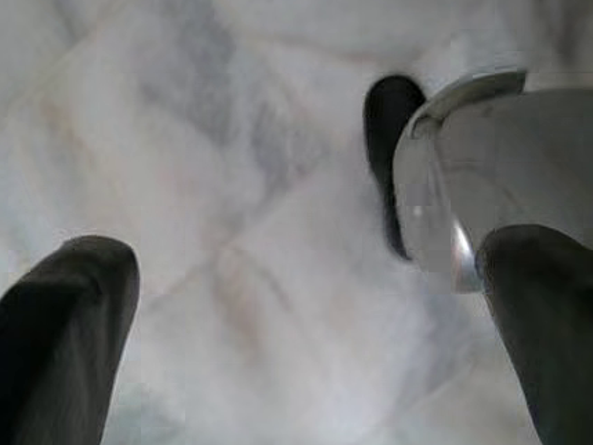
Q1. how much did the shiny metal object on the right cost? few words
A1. can't tell from a photo

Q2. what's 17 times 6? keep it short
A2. 102

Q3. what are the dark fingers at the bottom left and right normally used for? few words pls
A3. grasping and holding objects

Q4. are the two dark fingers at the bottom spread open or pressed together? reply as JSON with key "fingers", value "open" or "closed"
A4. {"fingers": "open"}

Q5. how far is it point [495, 289] to the marble floor near [179, 147]
I need it in centimetres. A rough figure will do.
A5. 54 cm.

